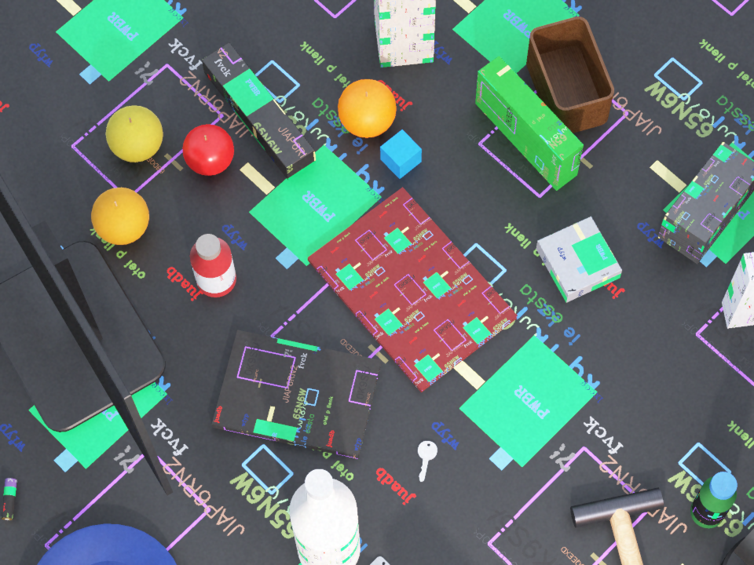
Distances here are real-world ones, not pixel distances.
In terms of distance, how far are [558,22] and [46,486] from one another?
0.89 meters

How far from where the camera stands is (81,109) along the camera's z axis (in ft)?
8.15

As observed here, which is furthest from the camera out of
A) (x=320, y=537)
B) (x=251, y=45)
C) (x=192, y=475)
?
(x=251, y=45)

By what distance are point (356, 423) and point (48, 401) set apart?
0.39m

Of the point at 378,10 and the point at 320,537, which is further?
the point at 378,10

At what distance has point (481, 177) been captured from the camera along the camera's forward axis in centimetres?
244.0

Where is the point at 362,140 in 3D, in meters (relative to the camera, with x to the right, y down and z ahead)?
(-0.019, -0.188, 2.462)

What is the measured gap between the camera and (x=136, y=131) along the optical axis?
2397 millimetres

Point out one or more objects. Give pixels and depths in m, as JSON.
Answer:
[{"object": "bin", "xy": [570, 73], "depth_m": 2.492}, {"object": "battery", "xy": [9, 499], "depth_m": 2.272}]

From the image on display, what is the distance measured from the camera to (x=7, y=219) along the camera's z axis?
2.16m

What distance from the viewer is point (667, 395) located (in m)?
2.33

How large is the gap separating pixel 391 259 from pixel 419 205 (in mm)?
83

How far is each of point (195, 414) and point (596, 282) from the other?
53.4 centimetres

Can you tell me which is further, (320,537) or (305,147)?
(305,147)

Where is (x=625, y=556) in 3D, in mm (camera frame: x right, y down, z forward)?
(299, 330, 2228)

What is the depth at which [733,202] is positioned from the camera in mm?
2343

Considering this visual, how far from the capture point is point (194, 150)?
7.865 ft

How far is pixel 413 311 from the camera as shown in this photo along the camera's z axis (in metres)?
2.36
